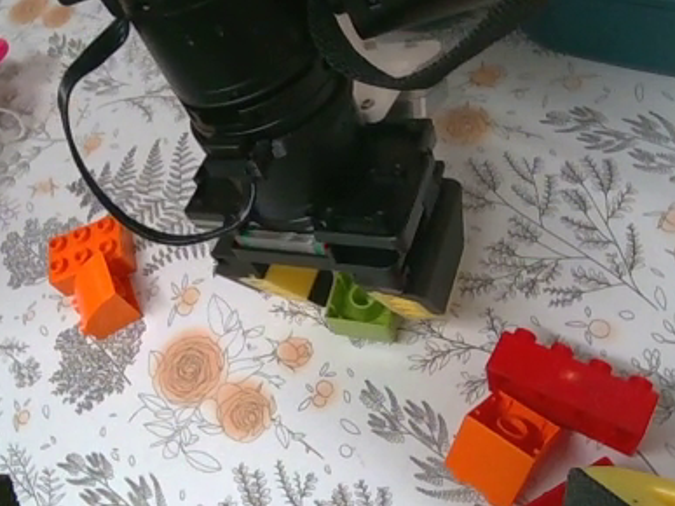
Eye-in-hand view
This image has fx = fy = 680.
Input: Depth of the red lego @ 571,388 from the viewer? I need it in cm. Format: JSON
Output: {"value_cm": 28.0}
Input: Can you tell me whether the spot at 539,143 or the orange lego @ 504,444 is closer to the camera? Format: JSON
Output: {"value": "orange lego @ 504,444"}
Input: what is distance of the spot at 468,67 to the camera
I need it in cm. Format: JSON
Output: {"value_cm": 41.5}
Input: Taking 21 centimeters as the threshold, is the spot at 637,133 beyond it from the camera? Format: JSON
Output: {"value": true}
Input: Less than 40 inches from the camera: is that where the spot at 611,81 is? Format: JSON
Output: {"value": true}
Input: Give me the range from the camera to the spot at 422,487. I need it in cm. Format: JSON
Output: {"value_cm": 30.3}
